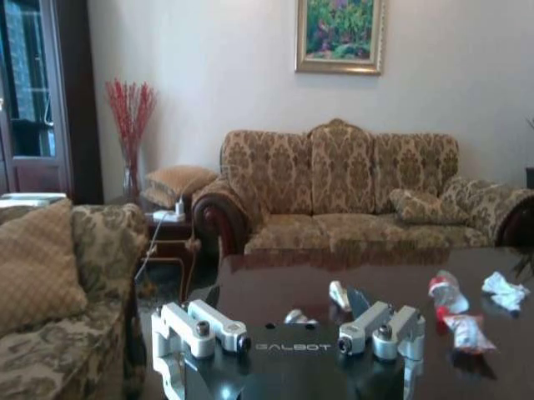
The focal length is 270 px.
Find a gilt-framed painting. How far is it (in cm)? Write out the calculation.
Position in the image: (340, 32)
Endpoints: (296, 34), (383, 37)
Apparent span = √((383 − 296)² + (37 − 34)²) = 87 px
Actual span ≈ 80.7 cm
Depth = focal length × actual span ÷ apparent span = 270 × 80.7 ÷ 87 = 250.4 cm
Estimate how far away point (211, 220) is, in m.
1.684
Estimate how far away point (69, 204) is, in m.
1.149
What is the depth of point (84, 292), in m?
1.078
